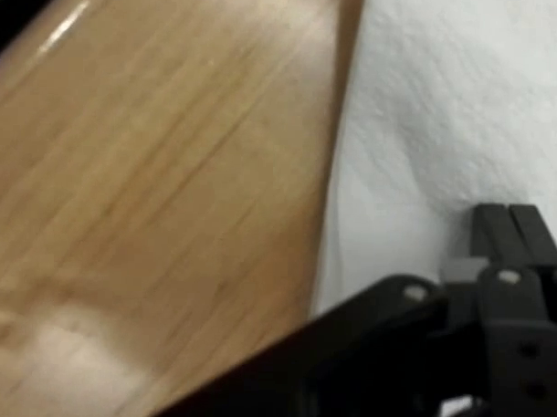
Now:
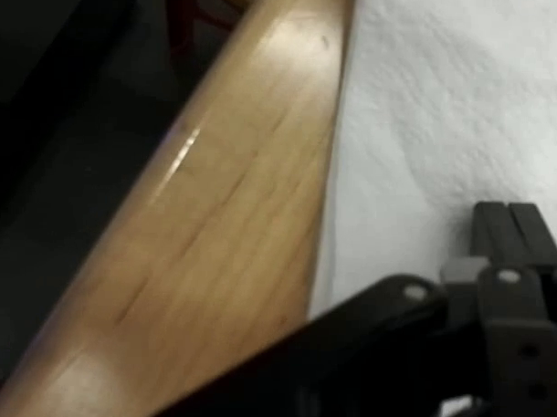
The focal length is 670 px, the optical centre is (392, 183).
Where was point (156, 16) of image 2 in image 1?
out of view
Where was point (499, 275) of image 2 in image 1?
on the gripper
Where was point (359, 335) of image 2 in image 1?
on the gripper
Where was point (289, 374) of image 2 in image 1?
on the gripper
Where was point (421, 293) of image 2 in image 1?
on the gripper
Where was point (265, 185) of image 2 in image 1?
out of view
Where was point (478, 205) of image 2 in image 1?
moved
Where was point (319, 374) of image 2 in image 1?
on the gripper
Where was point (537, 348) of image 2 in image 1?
on the gripper
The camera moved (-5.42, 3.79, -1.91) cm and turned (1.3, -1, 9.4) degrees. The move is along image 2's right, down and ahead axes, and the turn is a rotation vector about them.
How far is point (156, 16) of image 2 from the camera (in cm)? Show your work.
Same point in image 1: out of view, so can't triangulate
Depth ≈ 108.7 cm
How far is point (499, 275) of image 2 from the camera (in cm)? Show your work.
Same point in image 1: it moves with the camera, so can't triangulate
Depth ≈ 12.8 cm
